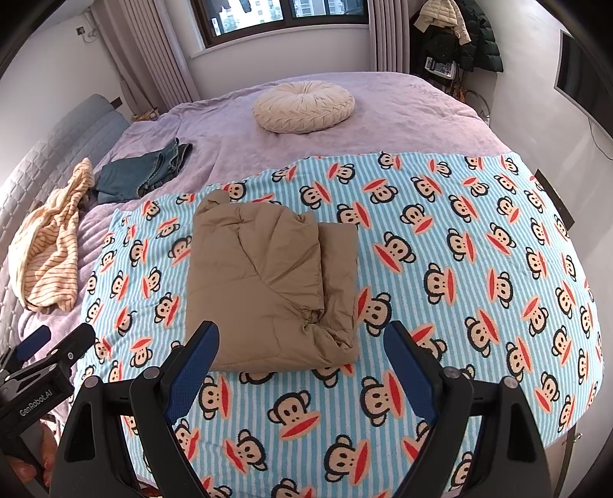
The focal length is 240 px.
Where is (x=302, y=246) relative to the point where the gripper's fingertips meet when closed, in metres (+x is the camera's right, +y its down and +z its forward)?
(0.001, -0.059, 0.218)

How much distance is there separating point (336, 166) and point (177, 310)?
20.52 inches

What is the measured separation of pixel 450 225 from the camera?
0.440 m

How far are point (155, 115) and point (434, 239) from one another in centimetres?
214.6

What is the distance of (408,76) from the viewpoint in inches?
36.80

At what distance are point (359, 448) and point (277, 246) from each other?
0.336m

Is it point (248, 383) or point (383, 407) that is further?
point (248, 383)

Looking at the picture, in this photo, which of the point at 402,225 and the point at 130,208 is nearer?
the point at 402,225

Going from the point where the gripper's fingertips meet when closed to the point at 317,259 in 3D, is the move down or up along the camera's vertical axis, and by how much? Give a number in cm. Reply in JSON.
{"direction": "up", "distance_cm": 3.9}

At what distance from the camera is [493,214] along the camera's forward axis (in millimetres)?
419

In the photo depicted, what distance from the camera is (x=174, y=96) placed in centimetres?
131.3

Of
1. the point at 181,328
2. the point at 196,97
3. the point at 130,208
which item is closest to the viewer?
the point at 181,328

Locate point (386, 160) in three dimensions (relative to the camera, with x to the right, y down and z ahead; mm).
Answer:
(232, -273, 560)

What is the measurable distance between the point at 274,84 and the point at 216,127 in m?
0.505

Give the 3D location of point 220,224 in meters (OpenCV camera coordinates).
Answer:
(-0.151, -0.069, 0.416)

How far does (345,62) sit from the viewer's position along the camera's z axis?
4.267ft

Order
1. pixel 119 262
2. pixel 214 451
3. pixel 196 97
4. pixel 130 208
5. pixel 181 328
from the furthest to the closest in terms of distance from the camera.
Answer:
pixel 196 97, pixel 130 208, pixel 119 262, pixel 181 328, pixel 214 451

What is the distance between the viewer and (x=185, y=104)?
1108 mm

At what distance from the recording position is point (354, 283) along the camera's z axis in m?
0.337

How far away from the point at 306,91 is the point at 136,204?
76.6 cm

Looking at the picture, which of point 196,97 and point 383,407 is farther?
point 196,97

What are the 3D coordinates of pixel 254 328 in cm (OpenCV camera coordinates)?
(-6.2, 9.1, 30.2)

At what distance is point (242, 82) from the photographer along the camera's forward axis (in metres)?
1.420

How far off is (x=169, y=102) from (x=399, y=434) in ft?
7.358

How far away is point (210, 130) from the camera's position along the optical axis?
0.871 m

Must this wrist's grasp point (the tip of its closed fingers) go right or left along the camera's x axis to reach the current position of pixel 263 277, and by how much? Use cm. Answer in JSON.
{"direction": "left", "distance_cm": 5.6}

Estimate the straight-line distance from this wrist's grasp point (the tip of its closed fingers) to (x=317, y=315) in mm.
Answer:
216
